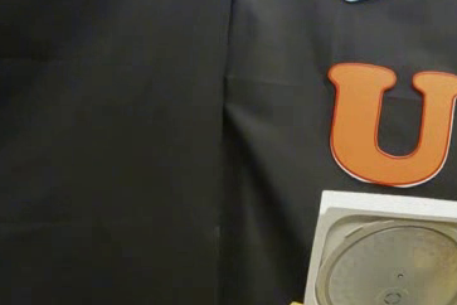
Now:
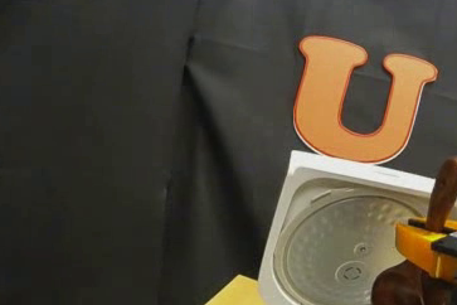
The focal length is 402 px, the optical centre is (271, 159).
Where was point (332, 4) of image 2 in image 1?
[355, 28]
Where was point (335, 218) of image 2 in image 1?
[370, 250]
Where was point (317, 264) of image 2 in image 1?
[359, 292]
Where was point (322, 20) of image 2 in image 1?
[348, 46]
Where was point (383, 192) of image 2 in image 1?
[412, 221]
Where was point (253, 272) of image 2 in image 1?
[300, 304]
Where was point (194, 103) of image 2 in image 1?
[236, 140]
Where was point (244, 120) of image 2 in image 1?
[285, 156]
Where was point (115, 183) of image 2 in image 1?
[167, 223]
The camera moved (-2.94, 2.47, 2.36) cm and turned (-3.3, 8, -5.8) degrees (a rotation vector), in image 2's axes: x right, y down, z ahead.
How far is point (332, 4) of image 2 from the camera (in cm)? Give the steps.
Same point in image 1: (355, 28)
Lens distortion: too large to triangulate
Depth by eye ≈ 84.9 cm
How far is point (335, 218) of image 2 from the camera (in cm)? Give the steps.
Same point in image 1: (370, 250)
Lens distortion: too large to triangulate
Depth by eye ≈ 42.4 cm
